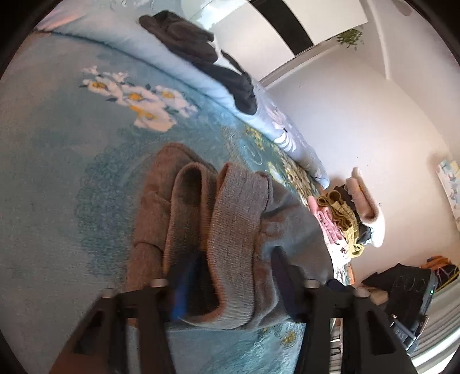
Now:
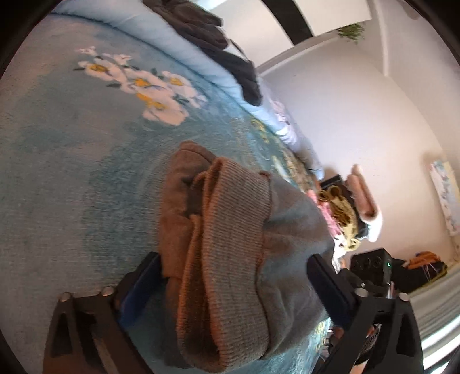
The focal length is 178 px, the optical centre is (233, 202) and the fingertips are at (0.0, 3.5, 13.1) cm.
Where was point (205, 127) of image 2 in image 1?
[193, 133]
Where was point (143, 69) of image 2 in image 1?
[137, 85]
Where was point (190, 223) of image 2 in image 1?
[164, 202]
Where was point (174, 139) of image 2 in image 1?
[160, 142]
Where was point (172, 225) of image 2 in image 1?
[149, 203]
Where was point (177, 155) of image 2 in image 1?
[160, 152]
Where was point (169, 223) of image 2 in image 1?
[147, 202]
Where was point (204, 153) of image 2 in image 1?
[187, 150]
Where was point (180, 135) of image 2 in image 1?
[166, 140]
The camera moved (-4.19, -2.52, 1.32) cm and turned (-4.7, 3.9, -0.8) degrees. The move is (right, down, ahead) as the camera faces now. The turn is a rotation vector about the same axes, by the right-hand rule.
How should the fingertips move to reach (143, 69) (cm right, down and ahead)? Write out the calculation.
Match in image 1: (137, 85)
Lens distortion: too large to triangulate
Depth by eye ≈ 17.5 cm
Right of the camera ≈ -12.8 cm
Down from the camera ≈ -18.9 cm
Offset = (right, down, depth) - fingertips = (-12.8, -18.9, 17.5) - (0.0, 3.5, 13.1) = (-12.8, -22.4, 4.4) cm
Between the fingers? no
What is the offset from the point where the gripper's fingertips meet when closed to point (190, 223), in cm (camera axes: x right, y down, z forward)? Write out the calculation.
Match in image 1: (164, 202)
Lens distortion: too large to triangulate
Depth by eye ≈ 11.3 cm
Right of the camera = (x - centre x) · depth / focal length = (190 - 233) · 11.3 / 178 = -2.7 cm
Down from the camera = (y - centre y) · depth / focal length = (223 - 202) · 11.3 / 178 = 1.3 cm
Offset = (right, down, depth) - fingertips = (-2.7, 1.3, 11.3) - (0.0, 3.5, 13.1) = (-2.7, -2.2, -1.8) cm
Between the fingers? no
